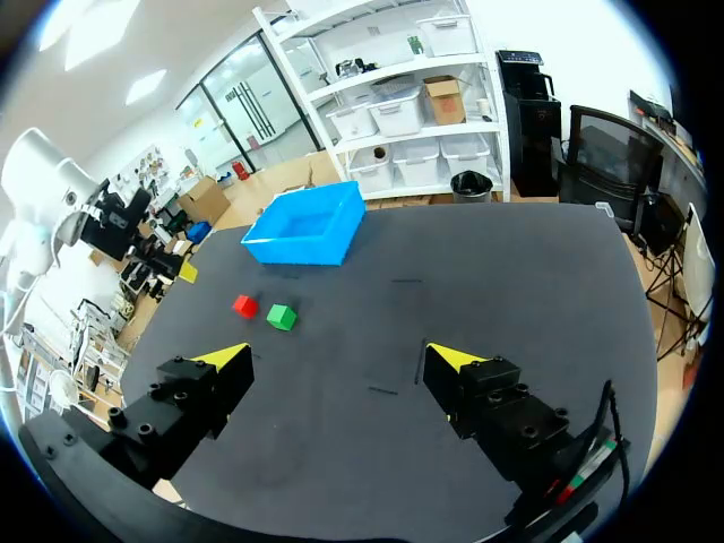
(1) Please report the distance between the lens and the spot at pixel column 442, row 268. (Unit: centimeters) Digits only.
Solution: 32.8
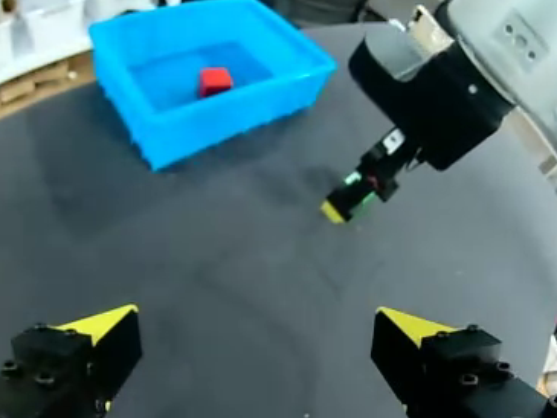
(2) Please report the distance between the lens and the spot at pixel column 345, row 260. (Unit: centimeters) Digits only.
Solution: 29.8
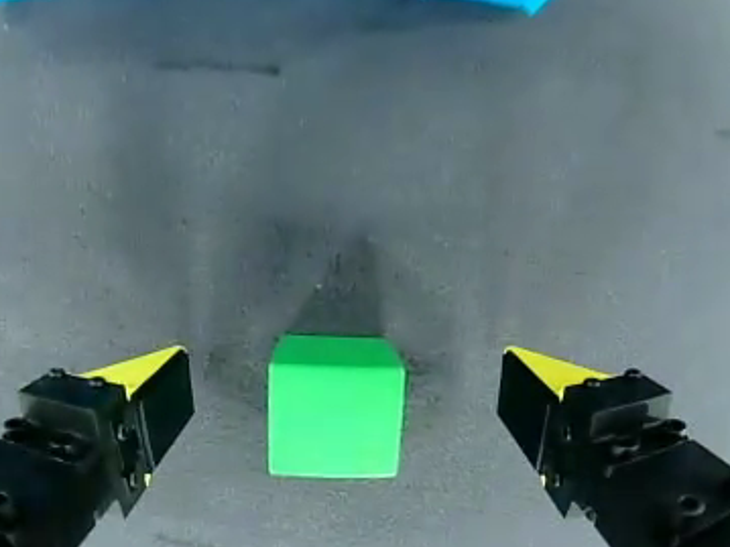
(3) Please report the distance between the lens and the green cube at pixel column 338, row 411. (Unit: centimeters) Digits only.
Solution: 8.7
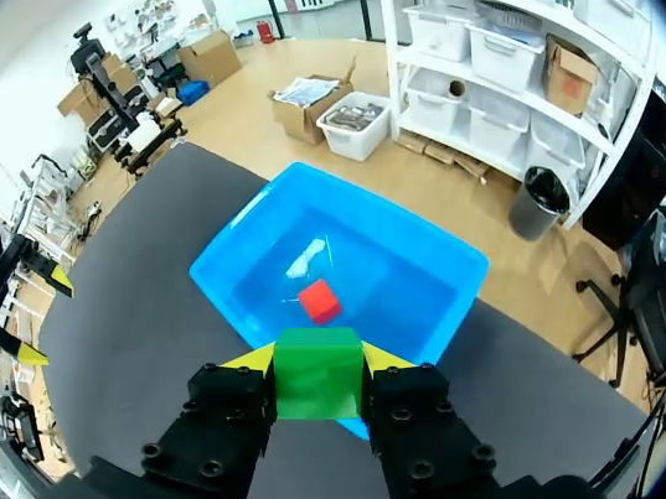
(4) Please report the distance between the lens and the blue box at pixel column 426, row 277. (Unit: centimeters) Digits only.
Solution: 25.8
